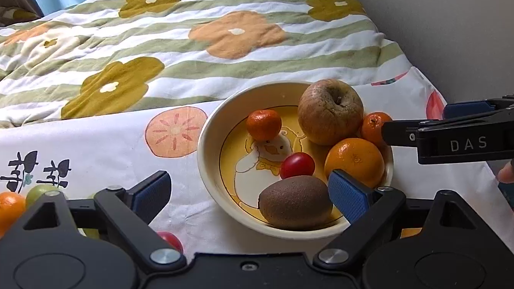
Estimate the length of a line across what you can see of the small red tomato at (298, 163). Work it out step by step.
Physical size ≈ 3.3 cm
Opposite edges: (280, 166), (314, 162)
Apparent size = √((314 − 280)² + (166 − 162)²) = 34 px
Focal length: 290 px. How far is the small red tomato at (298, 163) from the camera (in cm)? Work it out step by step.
Distance from the camera = focal length × physical size ÷ apparent size = 290 × 3.3 ÷ 34 = 28.1 cm
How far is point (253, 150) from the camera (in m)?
0.306
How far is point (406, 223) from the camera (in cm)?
8.6
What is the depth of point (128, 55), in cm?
77.4
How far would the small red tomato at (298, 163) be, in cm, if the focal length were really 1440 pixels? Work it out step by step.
Distance from the camera = focal length × physical size ÷ apparent size = 1440 × 3.3 ÷ 34 = 139.8 cm
